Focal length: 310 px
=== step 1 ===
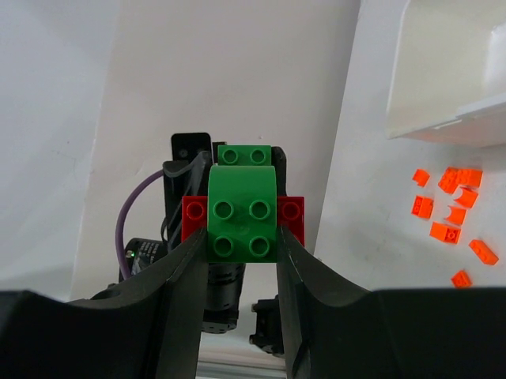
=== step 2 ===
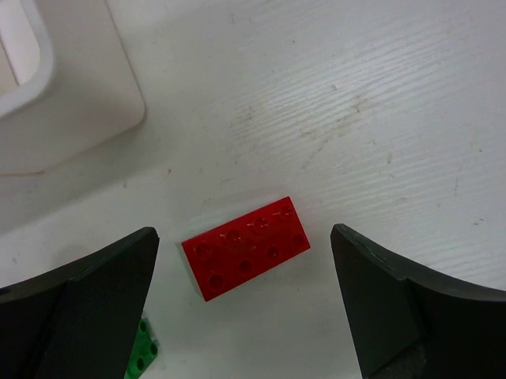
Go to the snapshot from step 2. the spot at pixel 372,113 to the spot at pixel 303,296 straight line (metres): 0.12
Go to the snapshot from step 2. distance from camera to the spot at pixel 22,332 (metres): 0.06
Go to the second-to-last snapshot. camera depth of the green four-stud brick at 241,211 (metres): 0.14
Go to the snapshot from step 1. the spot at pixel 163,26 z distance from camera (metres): 0.73
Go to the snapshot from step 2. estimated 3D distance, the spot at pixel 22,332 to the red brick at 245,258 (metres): 0.10
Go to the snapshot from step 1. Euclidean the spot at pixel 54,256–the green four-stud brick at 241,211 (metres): 0.80
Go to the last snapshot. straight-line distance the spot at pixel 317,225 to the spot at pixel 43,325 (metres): 0.15
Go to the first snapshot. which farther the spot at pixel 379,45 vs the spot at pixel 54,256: spot at pixel 54,256
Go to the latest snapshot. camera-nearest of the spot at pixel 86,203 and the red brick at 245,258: red brick at 245,258
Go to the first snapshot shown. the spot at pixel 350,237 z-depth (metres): 0.55
